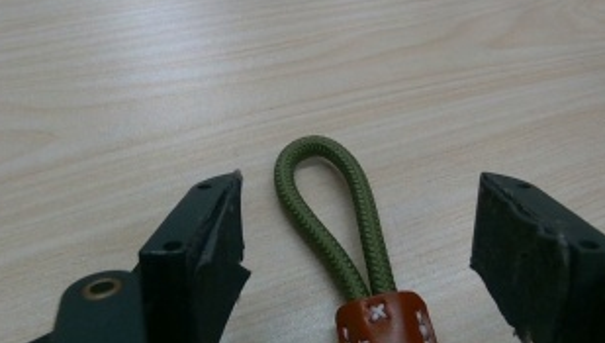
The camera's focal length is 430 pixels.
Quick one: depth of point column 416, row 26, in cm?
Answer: 22.1 centimetres
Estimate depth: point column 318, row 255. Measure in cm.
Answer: 13.2 centimetres
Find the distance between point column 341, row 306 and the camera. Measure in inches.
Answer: 4.4 inches
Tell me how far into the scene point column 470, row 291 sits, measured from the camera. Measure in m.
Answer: 0.126 metres
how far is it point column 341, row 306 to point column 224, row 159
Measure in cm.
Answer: 7.0 centimetres
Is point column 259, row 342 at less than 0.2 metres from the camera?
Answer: yes
